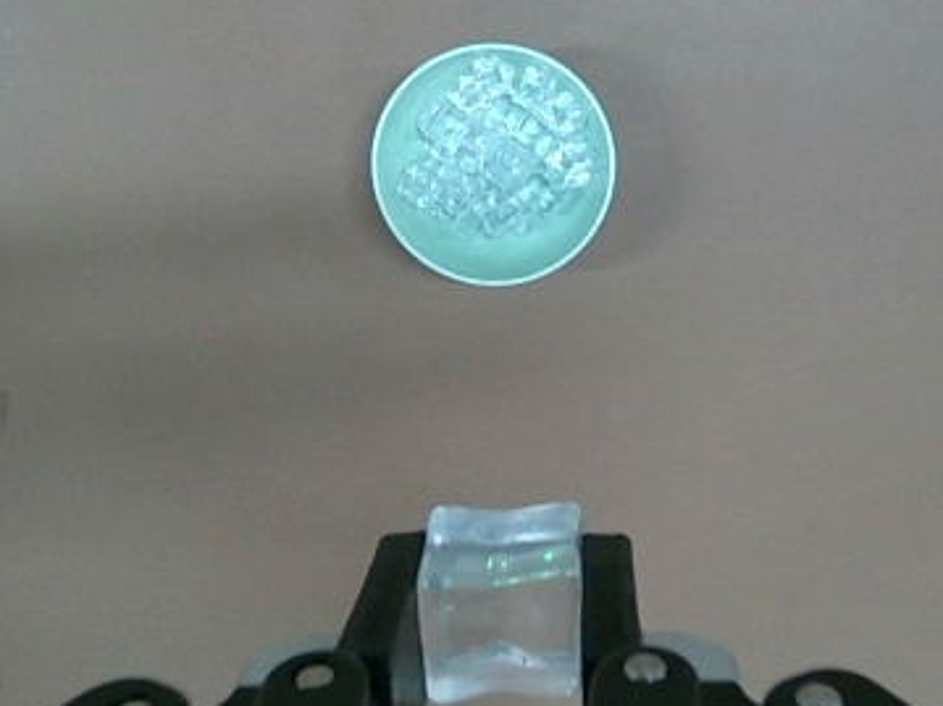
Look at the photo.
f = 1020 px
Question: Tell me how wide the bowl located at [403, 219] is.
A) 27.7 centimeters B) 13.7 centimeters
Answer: B

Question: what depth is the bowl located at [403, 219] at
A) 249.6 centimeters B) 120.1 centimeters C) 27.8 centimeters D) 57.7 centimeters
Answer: D

